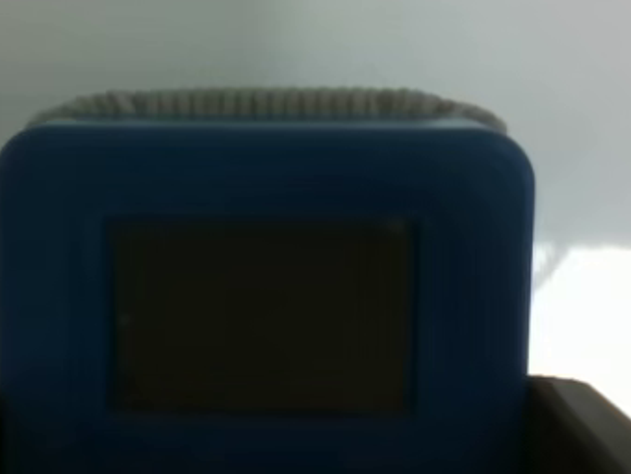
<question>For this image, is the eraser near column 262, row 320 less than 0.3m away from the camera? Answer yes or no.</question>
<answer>yes</answer>
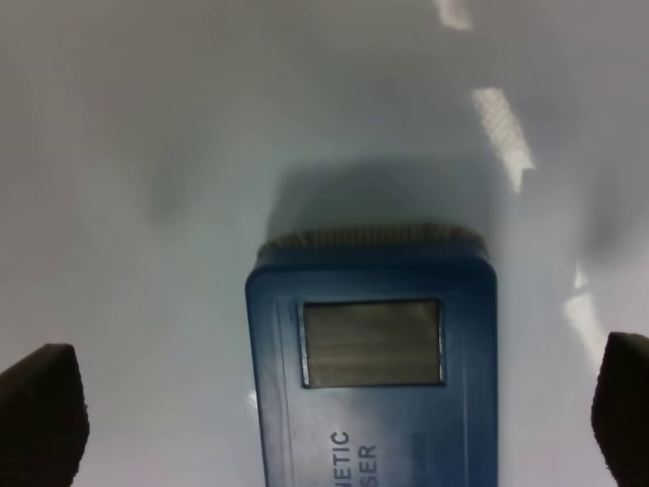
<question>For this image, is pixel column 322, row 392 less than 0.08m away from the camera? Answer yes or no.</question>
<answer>no</answer>
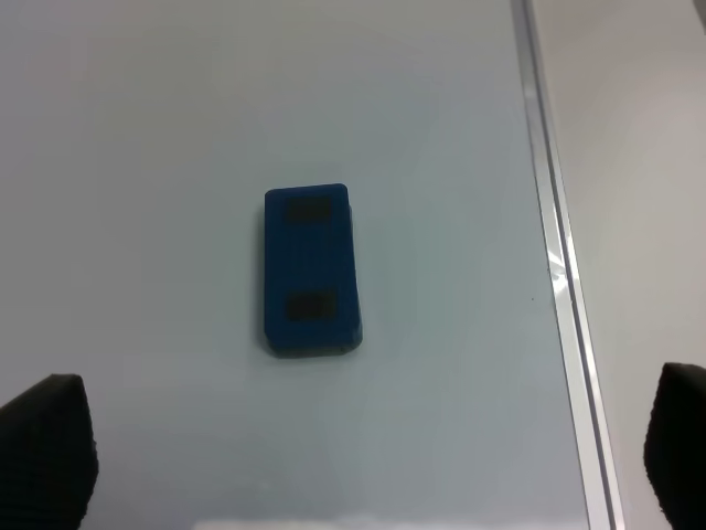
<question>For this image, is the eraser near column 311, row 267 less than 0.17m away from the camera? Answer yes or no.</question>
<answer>no</answer>
